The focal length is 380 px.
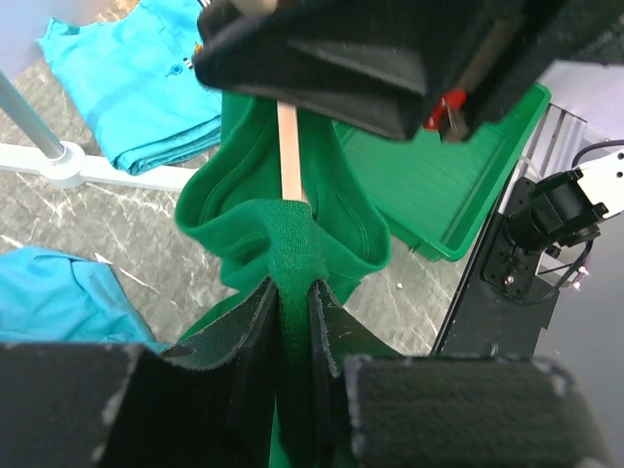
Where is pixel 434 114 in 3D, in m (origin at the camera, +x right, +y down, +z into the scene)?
(0.042, -0.041, 0.129)

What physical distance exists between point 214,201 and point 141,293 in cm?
33.0

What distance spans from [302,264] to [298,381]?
0.037 m

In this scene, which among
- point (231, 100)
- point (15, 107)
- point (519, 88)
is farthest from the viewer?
point (15, 107)

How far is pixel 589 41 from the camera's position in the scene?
0.106 metres

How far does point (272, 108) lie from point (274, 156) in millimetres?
25

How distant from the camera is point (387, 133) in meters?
0.137

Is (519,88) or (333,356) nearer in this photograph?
(333,356)

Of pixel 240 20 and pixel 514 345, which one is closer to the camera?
pixel 240 20

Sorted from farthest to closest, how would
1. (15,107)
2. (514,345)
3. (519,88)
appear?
(514,345), (15,107), (519,88)

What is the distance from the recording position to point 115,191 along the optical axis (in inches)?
20.03

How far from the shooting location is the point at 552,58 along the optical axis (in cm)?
10.1

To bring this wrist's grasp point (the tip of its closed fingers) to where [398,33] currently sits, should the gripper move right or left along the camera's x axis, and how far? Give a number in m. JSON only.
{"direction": "right", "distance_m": 0.032}

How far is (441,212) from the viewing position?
22.42 inches

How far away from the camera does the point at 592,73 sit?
2.017ft

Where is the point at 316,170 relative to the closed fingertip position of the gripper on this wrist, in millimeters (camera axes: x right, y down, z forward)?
(9, -50, 35)

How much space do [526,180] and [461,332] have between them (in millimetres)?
279

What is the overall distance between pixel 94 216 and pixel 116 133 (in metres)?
0.112

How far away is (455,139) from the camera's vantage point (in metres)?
0.133

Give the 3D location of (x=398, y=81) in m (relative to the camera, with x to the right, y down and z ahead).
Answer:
(0.028, -0.049, 0.120)

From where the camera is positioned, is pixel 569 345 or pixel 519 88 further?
pixel 569 345

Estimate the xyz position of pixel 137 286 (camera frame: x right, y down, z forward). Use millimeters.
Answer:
(-213, 61, 467)

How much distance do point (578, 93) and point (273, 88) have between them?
72.6 centimetres

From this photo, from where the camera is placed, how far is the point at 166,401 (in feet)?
0.147

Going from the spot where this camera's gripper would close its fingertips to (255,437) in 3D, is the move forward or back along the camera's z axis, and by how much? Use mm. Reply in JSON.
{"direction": "back", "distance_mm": 58}

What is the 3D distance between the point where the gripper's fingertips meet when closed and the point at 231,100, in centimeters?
9.4

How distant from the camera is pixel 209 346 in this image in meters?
0.077
